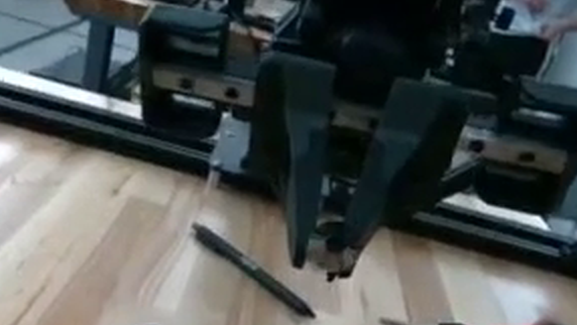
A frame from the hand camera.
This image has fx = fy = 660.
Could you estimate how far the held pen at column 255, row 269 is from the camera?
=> 20.5 inches
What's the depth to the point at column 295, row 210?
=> 9.6 inches
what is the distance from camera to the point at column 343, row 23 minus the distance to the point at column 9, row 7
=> -185.2 inches
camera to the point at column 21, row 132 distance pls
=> 26.5 inches
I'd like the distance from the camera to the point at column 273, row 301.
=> 19.4 inches
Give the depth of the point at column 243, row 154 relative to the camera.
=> 27.8 inches
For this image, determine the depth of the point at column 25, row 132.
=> 26.7 inches
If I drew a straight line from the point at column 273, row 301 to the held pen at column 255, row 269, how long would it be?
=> 1.5 inches
